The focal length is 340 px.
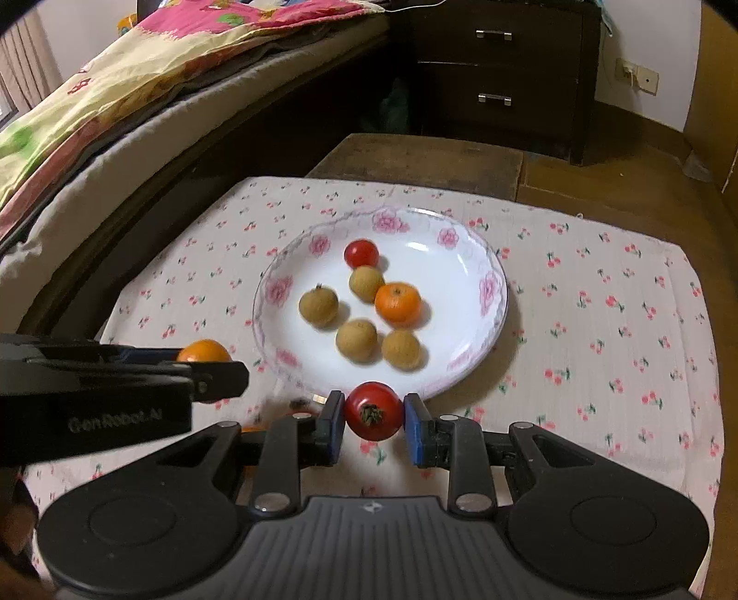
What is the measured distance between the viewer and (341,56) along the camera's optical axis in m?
0.592

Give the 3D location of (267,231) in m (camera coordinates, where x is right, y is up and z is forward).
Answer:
(-0.116, 0.100, 0.363)

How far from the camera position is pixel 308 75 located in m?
0.535

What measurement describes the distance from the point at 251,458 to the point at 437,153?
1.497 ft

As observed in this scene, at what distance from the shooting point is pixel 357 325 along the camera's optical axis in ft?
0.758

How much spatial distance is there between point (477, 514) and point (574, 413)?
0.609 feet

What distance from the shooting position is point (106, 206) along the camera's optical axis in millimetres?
291

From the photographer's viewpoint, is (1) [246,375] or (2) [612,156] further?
(2) [612,156]

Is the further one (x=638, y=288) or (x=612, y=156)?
(x=612, y=156)

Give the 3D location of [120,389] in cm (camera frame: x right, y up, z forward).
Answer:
(-7.1, -1.9, 7.7)

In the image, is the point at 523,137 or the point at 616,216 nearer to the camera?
the point at 616,216

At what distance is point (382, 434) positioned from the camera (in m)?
0.133

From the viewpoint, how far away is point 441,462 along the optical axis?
9.8 centimetres

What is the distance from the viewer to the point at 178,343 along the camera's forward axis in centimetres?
28.2

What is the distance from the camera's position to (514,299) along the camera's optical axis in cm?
25.9

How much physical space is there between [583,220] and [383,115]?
2.419 feet

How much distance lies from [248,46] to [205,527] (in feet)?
2.027

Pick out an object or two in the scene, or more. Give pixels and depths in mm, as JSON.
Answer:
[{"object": "white plate", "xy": [489, 314], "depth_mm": 225}, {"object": "red tomato", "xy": [361, 253], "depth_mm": 275}]
